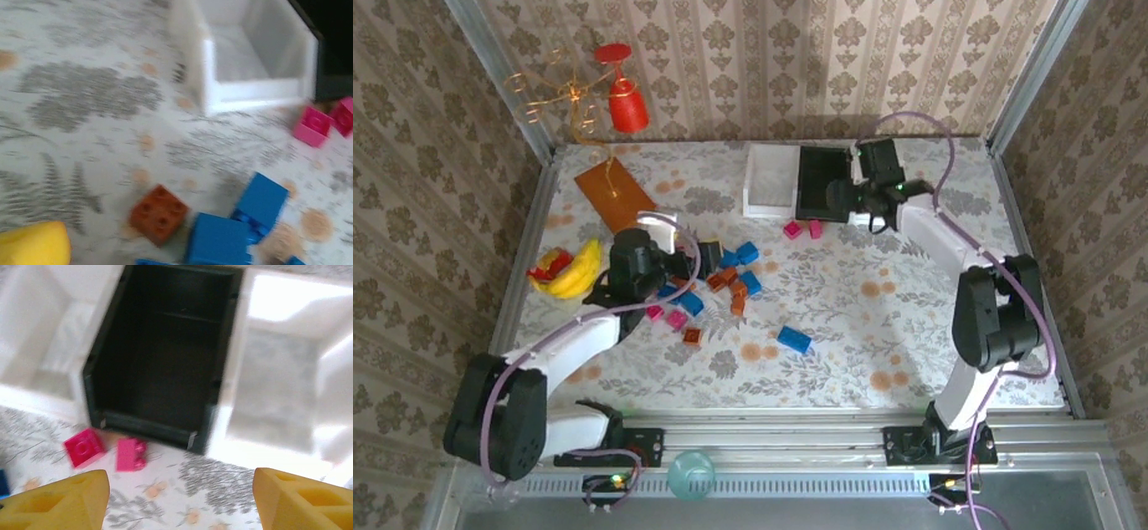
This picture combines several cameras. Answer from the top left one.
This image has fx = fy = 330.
Q: How much is the width of the brown brick at pixel (159,213)? In cm, please. No need to be exact. Just the number.
A: 3
Q: The brown brick at pixel (159,213) — depth? In cm, please. No need to be exact. Just the number.
A: 24
